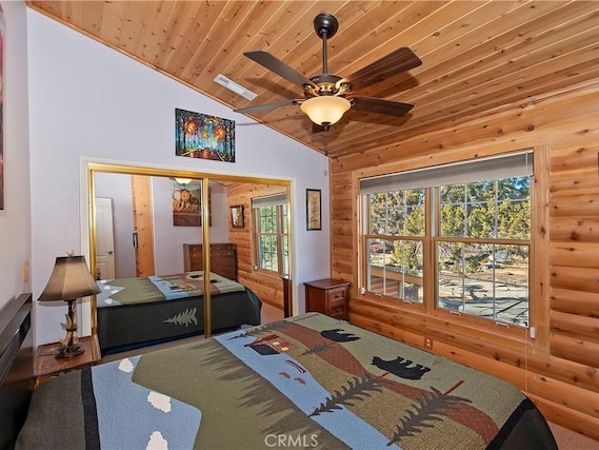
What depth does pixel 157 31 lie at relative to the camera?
2.53 meters

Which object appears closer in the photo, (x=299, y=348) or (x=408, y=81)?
(x=299, y=348)

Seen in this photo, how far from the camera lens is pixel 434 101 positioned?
8.72ft

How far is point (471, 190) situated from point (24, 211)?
11.9 ft

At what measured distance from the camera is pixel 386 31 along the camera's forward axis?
2.02 meters

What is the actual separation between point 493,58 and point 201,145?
2.71 meters

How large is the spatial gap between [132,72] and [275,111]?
1389mm

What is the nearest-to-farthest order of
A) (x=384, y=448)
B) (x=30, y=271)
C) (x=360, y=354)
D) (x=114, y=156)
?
(x=384, y=448) < (x=360, y=354) < (x=30, y=271) < (x=114, y=156)

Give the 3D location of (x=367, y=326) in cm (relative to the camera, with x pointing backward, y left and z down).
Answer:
(-386, -87, 128)

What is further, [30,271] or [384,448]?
[30,271]

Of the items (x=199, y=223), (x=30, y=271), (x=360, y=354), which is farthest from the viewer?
(x=199, y=223)

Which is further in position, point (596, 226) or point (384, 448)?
point (596, 226)

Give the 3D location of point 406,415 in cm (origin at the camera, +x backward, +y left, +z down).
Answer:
(-123, -44, 77)

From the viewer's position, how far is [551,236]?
229cm

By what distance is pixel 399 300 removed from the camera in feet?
11.7

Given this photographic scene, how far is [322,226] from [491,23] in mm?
2899

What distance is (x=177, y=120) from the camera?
319 centimetres

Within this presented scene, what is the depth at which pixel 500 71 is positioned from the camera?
216cm

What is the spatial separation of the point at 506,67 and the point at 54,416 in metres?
3.22

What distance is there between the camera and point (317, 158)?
13.9ft

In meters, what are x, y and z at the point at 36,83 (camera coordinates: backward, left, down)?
(-2.54, 2.10, -1.13)

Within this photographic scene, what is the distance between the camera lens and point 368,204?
3.96 meters

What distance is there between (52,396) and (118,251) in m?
1.65
